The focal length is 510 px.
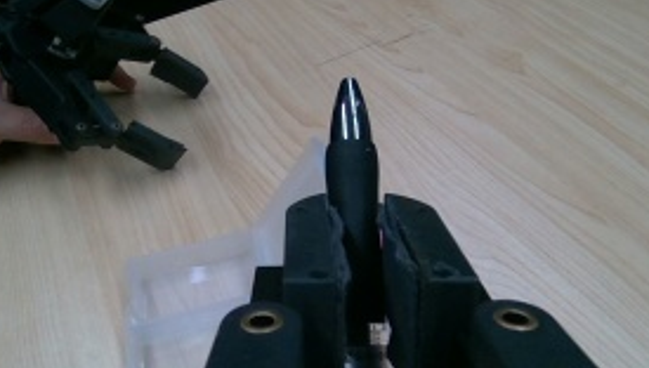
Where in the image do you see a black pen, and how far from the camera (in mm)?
(350, 159), 100 mm

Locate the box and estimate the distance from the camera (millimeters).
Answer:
(192,281), 289 millimeters

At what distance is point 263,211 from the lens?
12.19 inches

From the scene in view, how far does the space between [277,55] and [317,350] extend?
0.388 meters

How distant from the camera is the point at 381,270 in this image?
3.76 inches

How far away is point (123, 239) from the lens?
0.313 m

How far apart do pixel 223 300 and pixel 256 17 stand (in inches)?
11.73

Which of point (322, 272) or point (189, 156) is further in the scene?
point (189, 156)

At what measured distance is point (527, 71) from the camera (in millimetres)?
398

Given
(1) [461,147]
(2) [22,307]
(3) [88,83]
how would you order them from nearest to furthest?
(2) [22,307] → (3) [88,83] → (1) [461,147]

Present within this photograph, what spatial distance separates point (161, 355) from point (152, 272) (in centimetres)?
5.2

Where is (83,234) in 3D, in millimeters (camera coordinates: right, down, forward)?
(-151, 32, 316)

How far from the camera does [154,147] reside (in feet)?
1.076

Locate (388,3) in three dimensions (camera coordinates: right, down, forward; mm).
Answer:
(59, -167, 481)

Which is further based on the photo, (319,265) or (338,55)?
(338,55)

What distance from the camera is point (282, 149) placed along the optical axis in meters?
0.358

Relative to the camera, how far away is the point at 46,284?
0.959ft

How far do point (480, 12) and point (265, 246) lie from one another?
0.306 metres

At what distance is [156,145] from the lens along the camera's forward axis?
1.079ft
